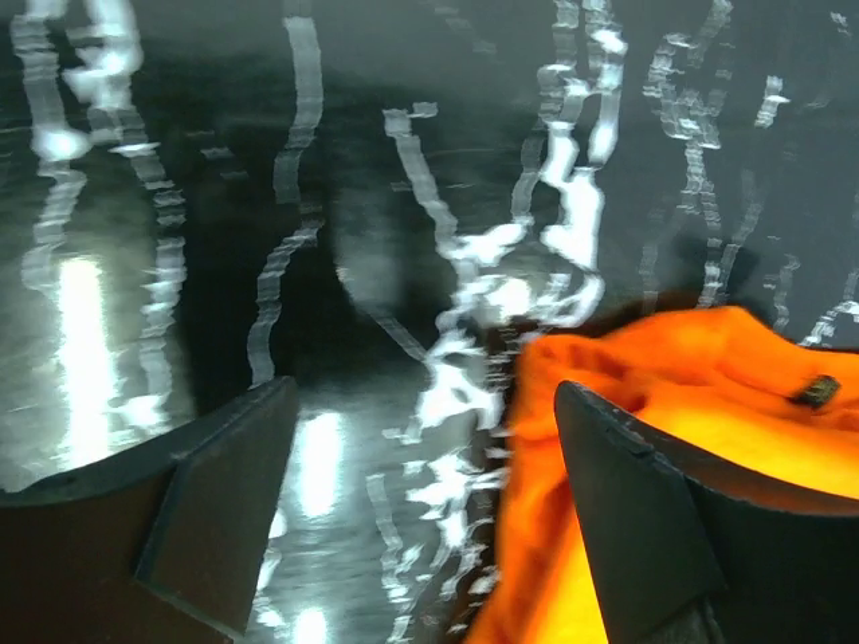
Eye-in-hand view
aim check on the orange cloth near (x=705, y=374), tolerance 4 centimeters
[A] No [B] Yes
A
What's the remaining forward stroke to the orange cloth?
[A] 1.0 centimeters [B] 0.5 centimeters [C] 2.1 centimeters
C
